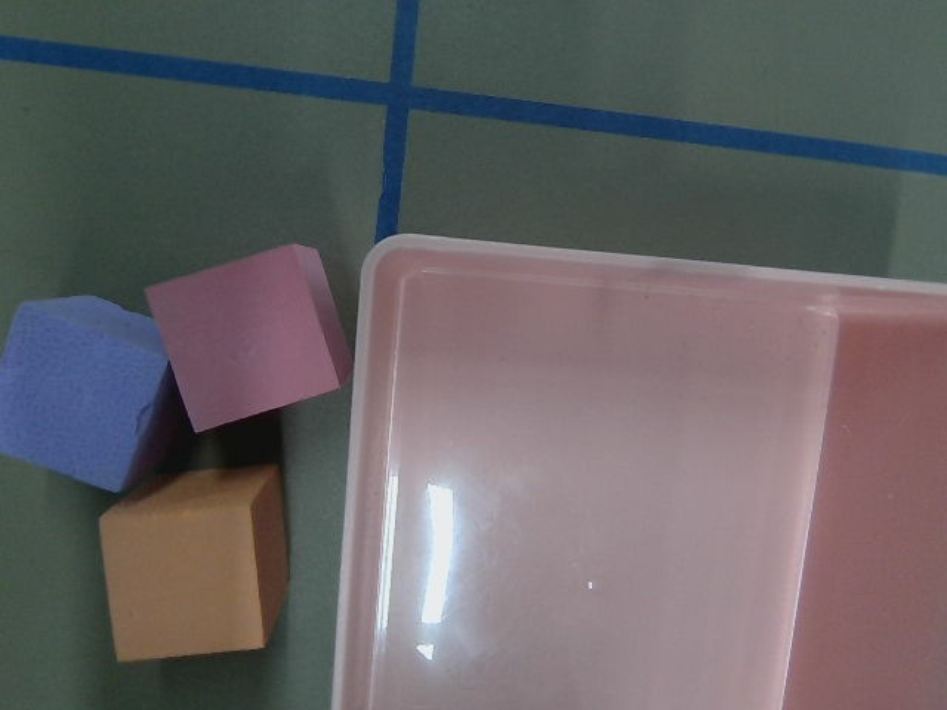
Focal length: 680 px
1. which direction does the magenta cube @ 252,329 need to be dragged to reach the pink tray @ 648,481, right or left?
Right.
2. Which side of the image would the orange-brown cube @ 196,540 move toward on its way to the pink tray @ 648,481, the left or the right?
Right.
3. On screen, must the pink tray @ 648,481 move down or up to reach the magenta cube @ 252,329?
Up.
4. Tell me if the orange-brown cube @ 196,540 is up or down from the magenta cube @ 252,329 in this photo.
Down.
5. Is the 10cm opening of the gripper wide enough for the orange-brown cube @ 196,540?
Yes.
